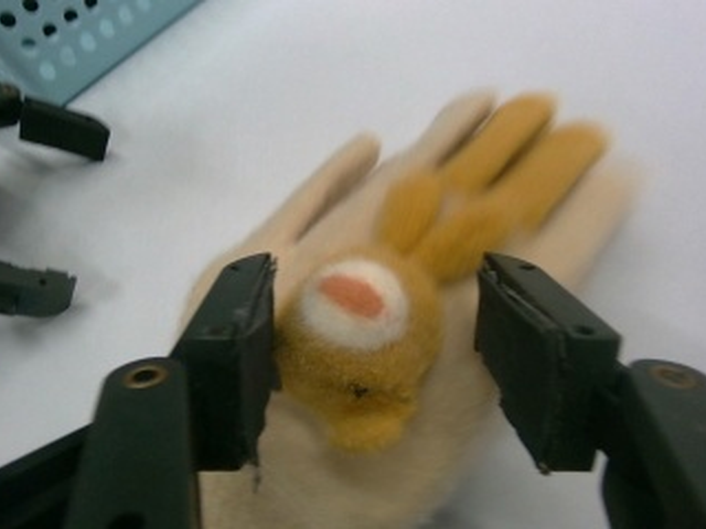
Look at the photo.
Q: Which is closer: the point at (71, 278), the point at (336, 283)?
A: point at (336, 283)
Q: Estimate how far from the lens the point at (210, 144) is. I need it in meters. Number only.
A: 0.239
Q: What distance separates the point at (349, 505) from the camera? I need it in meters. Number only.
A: 0.104
